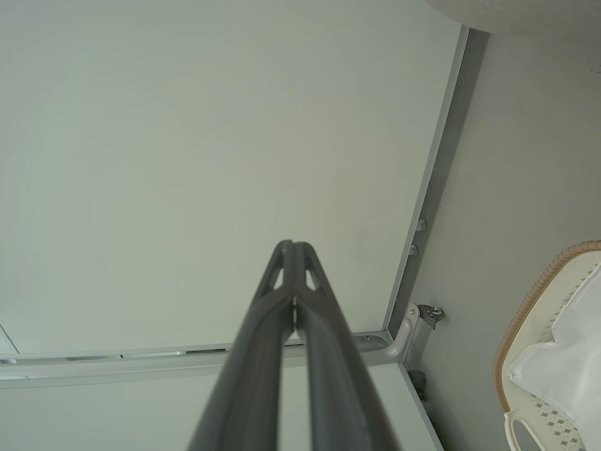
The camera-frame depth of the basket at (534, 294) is 39.1 centimeters.
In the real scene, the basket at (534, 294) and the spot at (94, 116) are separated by 79.3 centimeters, point to point.
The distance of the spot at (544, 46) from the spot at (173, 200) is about 76.6 centimeters.
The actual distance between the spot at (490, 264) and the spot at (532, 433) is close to 32.7 centimeters.
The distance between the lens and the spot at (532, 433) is 40.8 centimeters.
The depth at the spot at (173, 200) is 70.2 centimeters.
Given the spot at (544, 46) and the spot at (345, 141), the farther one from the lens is the spot at (345, 141).
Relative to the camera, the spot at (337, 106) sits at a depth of 64.6 centimeters.
